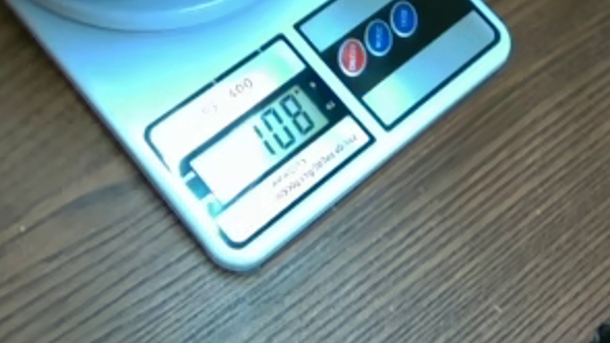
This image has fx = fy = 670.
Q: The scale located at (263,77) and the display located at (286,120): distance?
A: Around 1.9 cm.
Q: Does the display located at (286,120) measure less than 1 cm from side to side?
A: No
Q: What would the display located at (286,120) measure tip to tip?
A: Probably 5.1 cm.
